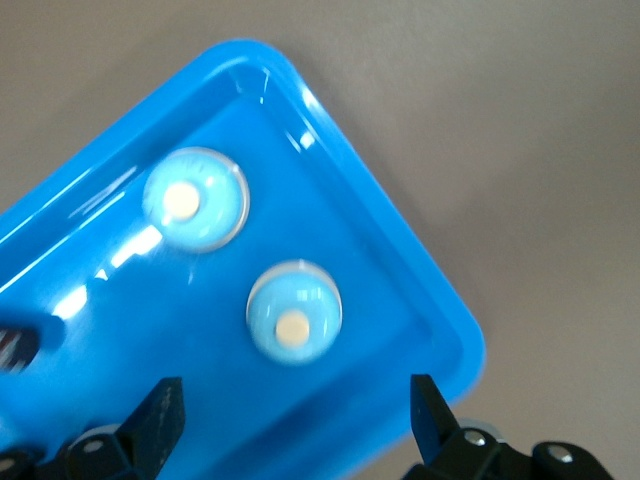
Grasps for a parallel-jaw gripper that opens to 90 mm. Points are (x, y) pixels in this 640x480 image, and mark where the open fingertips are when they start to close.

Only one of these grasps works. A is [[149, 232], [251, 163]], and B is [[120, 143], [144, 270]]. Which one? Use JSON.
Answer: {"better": "A", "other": "misses"}

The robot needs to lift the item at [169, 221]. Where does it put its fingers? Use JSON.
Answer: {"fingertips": [[193, 137], [208, 265]]}

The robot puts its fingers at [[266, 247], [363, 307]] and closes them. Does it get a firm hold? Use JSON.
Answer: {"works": false, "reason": "slips"}

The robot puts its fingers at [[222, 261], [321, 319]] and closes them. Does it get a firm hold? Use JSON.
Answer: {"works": false, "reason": "finger_hits_object"}

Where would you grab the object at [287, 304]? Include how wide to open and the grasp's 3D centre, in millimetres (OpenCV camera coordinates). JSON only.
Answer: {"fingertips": [[232, 298], [354, 315]], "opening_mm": 81, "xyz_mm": [-19, 43, 253]}

